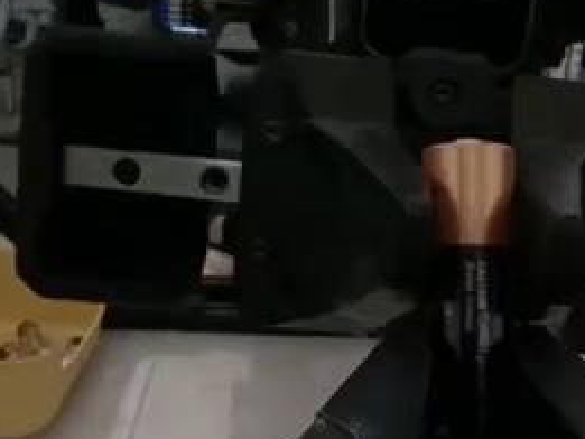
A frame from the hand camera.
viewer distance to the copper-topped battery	0.103 m.
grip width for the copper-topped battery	0.012 m.
